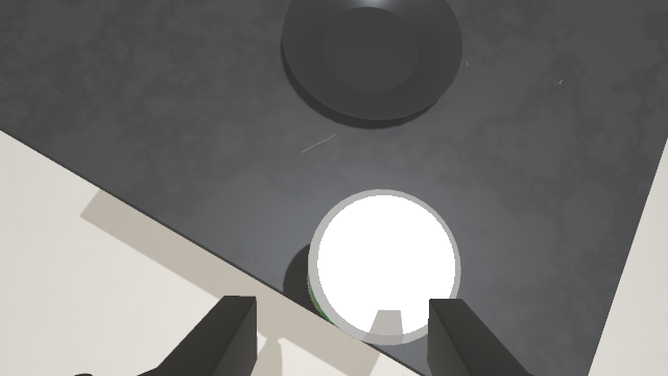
Estimate the distance between the camera and the plate at (373, 53). Round it. 34 cm
depth of the spot at pixel (435, 288)
Round it. 17 cm
Along the viewing direction, how far away is the can at (382, 265)? Round it. 17 cm
How much distance separates the camera from the spot at pixel (215, 273)? Round it. 106 cm
Can you tell if the spot at pixel (411, 76) is closer to the camera than the spot at pixel (180, 248)? Reply YES or NO. YES
The spot at pixel (181, 97) further away than the spot at pixel (382, 253)? Reply YES or NO. YES
